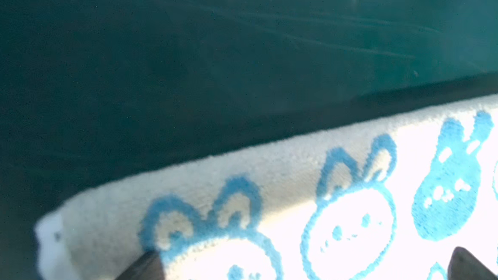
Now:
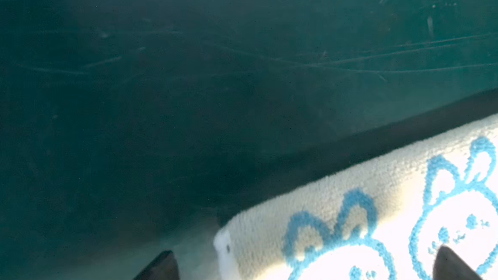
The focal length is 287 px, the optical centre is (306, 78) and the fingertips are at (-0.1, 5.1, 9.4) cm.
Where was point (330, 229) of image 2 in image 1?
[202, 215]
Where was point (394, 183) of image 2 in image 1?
[286, 172]
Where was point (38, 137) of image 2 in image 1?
out of view
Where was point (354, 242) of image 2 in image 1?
[234, 234]
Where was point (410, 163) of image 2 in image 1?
[308, 152]
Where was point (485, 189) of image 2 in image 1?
[383, 188]
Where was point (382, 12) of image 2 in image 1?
out of view
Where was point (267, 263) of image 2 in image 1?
[116, 251]
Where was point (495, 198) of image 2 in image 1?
[391, 199]
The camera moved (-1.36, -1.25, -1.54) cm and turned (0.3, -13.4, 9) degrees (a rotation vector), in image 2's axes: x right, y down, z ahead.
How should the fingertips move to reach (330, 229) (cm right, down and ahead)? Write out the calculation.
Match in image 1: (202, 215)
Lens distortion: small
With the camera's turn undone = (202, 215) rotated by (-0.3, 13.4, -9) degrees = (294, 219)
Disparity in x = 294 - 330 = -36 px
Pixels from centre = 294 - 306 = -12 px
Depth = (focal length × move right - pixels from centre × move ahead) / disparity = (287 × (-1.36) - (-12) × (-1.54)) / (-36) = (-390.32 - 18.48) / (-36) = -408.8 / (-36) = 11.4 cm
Right of the camera ≈ 1.0 cm
Down from the camera ≈ 5.5 cm
Offset = (right, down, depth) - fingertips = (1.0, 5.5, 11.4) - (-0.1, 5.1, 9.4) = (1.1, 0.4, 2.0) cm
Is that point where the fingertips would close? maybe
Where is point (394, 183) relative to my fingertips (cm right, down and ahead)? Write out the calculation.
Match in image 1: (286, 172)
Lens distortion: small
With the camera's turn undone = (286, 172) rotated by (-0.3, 13.4, -9) degrees = (369, 172)
Disparity in x = 369 - 394 = -25 px
Pixels from centre = 369 - 306 = 63 px
Depth = (focal length × move right - pixels from centre × move ahead) / disparity = (287 × (-1.36) - 63 × (-1.54)) / (-25) = (-390.32 - (-97.02)) / (-25) = -293.3 / (-25) = 11.7 cm
Right of the camera ≈ 3.6 cm
Down from the camera ≈ 4.0 cm
Offset = (right, down, depth) - fingertips = (3.6, 4.0, 11.7) - (-0.1, 5.1, 9.4) = (3.7, -1.1, 2.3) cm
Is that point where the fingertips would close? no
